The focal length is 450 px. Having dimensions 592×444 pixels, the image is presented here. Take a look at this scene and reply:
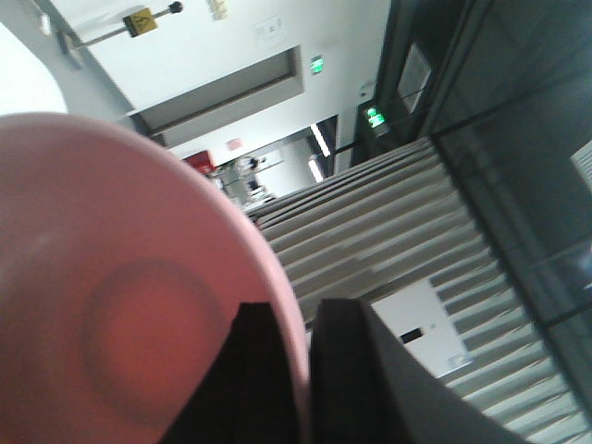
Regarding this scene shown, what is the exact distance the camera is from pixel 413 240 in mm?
3648

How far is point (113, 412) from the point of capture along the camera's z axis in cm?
16.0

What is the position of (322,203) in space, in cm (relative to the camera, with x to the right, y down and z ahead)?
(18.7, -7.8, 372.8)

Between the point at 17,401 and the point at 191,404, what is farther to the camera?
the point at 17,401

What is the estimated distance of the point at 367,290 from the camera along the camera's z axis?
11.634 ft

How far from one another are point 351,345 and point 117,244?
0.334 feet

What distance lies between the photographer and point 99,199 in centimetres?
15.5

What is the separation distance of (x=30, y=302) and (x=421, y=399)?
0.467 ft

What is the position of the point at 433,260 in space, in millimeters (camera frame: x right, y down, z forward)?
(1064, 381, 3615)

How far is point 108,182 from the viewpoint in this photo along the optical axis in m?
0.151

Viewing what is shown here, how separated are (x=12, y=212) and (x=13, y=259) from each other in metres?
0.017

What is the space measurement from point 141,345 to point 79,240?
0.044 meters

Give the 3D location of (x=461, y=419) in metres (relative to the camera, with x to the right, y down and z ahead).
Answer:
(0.026, 0.033, 0.073)

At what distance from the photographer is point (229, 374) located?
3.60 inches

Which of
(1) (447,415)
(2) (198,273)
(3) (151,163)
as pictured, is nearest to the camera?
(1) (447,415)

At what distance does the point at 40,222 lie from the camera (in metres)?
0.157

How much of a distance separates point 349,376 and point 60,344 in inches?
4.74

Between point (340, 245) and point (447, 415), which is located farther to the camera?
point (340, 245)

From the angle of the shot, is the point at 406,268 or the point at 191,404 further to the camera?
the point at 406,268

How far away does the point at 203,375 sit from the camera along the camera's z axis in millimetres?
164

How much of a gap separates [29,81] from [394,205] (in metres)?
3.274

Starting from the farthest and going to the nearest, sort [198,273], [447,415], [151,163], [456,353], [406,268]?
[406,268] > [456,353] > [198,273] > [151,163] > [447,415]

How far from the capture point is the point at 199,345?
0.167m
